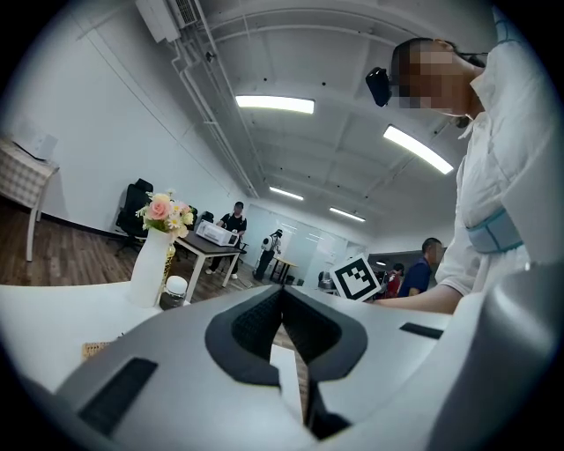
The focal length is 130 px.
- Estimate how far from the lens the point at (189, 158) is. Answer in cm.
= 232.7
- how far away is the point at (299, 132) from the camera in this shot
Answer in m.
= 2.705
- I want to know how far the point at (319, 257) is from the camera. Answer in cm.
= 464.3
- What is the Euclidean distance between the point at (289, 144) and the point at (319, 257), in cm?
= 382.1
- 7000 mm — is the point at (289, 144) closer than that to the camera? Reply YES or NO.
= YES
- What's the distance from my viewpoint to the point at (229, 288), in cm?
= 215.7
